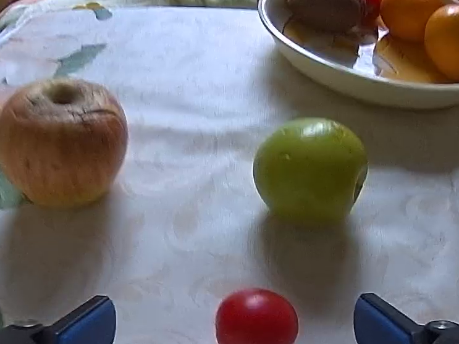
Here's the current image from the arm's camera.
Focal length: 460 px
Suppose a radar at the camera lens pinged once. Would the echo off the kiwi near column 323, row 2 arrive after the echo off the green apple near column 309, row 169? Yes
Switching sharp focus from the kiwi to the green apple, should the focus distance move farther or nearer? Nearer
